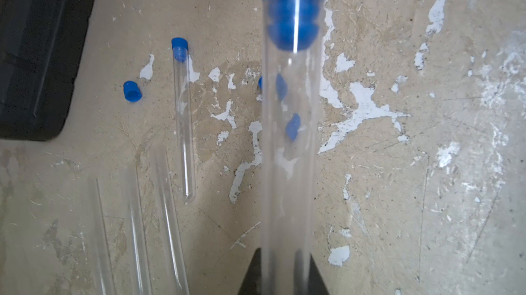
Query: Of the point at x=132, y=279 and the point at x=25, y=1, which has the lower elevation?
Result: The point at x=132, y=279
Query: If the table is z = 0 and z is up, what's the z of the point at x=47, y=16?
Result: 0.045m
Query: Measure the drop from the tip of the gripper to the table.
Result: 0.084m
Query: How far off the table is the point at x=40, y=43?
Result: 0.045m
